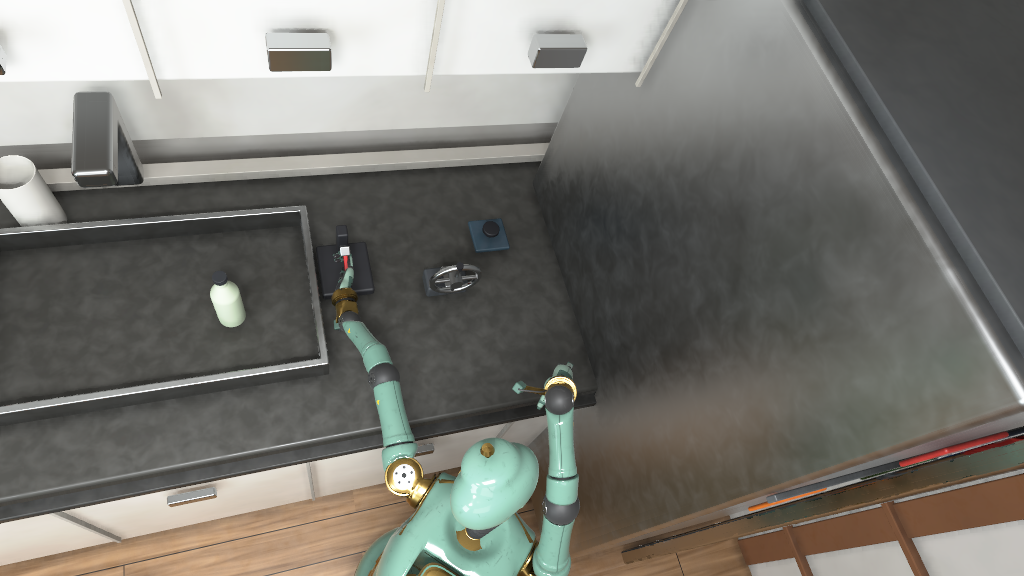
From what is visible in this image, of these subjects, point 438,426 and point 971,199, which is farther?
point 438,426

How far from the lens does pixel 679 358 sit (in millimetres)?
1424

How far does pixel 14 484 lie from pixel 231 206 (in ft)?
2.742

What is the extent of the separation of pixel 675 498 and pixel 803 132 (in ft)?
2.928

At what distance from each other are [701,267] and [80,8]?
45.16 inches

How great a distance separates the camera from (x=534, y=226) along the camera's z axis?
2.047 meters

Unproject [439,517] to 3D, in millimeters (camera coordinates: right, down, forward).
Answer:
(-148, 467, 1315)

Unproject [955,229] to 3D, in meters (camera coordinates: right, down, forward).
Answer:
(0.572, -0.075, 0.833)

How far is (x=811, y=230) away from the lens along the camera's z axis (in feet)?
3.353

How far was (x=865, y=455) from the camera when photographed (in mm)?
977

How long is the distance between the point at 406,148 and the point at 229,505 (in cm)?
137.3

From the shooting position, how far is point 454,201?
202.0 cm

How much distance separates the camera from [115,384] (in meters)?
1.544

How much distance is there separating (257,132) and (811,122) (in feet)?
5.006

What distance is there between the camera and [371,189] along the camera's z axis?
1.968m

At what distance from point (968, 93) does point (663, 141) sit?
547 millimetres

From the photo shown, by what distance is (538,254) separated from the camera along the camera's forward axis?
6.566 ft

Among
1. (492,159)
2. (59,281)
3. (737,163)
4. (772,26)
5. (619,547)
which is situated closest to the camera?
(772,26)

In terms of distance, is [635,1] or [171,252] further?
[171,252]

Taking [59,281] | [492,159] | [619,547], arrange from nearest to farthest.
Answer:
1. [59,281]
2. [492,159]
3. [619,547]

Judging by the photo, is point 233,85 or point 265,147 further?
point 265,147

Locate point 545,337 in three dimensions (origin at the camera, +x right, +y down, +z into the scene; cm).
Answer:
(9.7, 14.4, 187.3)

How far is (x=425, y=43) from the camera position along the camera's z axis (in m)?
1.191
